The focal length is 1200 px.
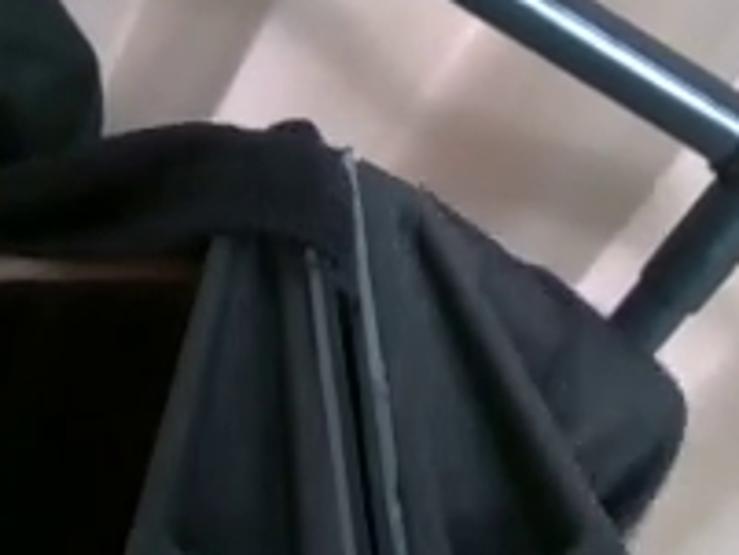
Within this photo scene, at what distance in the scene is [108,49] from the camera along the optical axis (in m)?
0.592

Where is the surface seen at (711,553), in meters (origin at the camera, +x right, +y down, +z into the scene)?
(0.190, 0.155, 0.697)

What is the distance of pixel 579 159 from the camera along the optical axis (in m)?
0.596

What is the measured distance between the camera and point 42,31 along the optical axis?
0.541 metres

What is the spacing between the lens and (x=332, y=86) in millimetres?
593

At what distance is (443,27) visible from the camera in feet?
1.893

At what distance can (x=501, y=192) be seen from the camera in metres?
0.616

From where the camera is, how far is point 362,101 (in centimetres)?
59.7

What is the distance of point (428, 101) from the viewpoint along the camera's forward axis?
0.590 m

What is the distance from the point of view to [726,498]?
0.681 m
